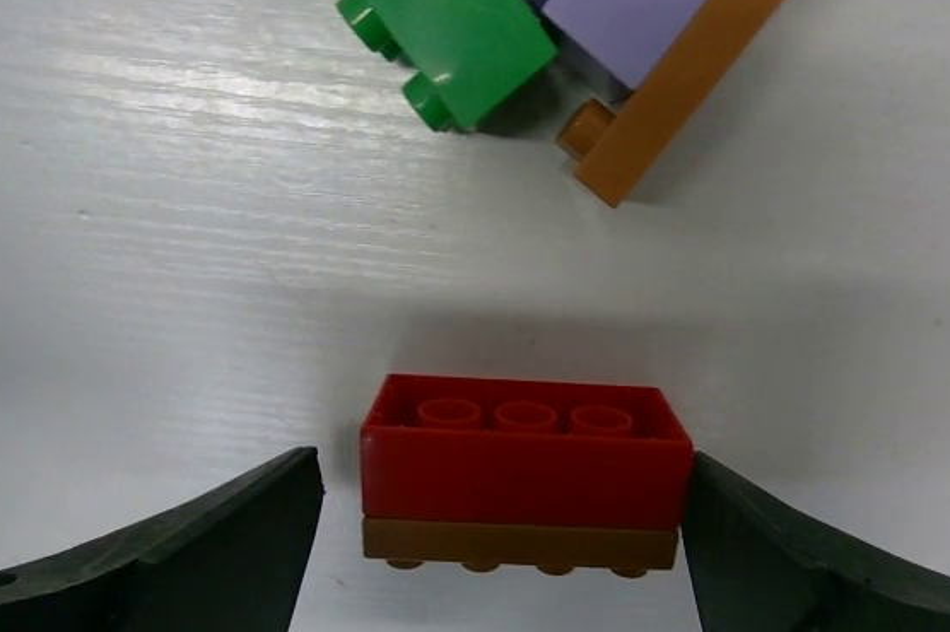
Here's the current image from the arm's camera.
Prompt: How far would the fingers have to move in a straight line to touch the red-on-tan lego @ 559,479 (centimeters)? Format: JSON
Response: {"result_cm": 2.4}

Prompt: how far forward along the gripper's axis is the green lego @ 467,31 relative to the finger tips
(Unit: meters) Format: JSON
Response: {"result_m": 0.026}

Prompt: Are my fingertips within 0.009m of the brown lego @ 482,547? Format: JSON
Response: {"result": false}

